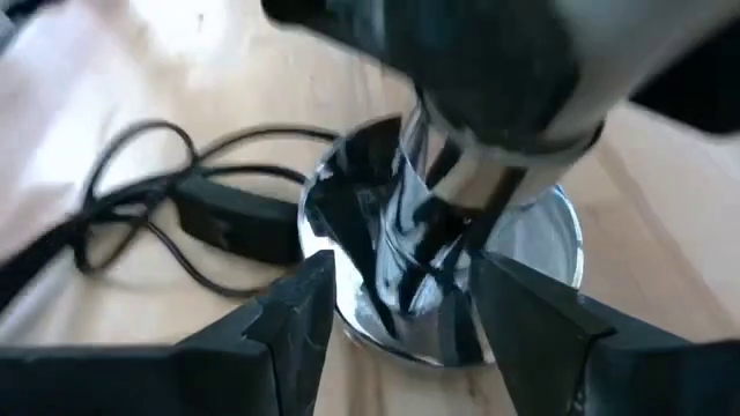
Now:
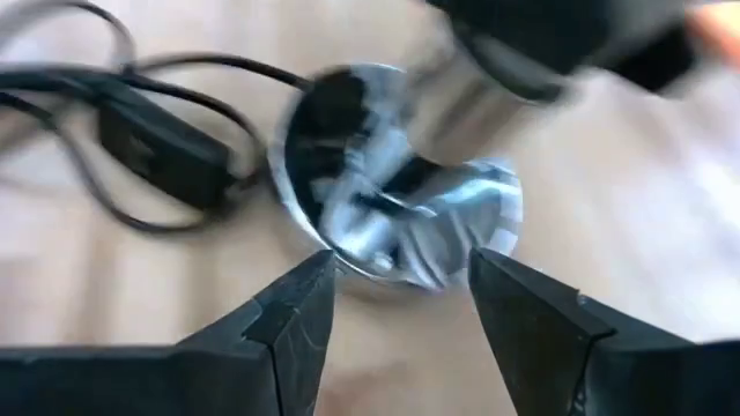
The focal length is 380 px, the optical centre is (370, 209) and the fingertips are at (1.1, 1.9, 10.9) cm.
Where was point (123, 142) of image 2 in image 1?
[200, 223]
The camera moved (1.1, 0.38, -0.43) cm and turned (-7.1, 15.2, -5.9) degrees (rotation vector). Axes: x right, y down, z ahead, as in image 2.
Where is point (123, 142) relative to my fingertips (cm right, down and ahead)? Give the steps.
Same point in image 1: (200, 223)
Lens distortion: too large to triangulate
Depth by eye: about 15.4 cm
Right of the camera: about -10.2 cm
Down from the camera: about -2.7 cm
Offset = (right, down, depth) - fingertips = (-10.2, -2.7, 15.4) - (1.1, 1.9, 10.9) = (-11.3, -4.6, 4.5) cm
Between the fingers? no
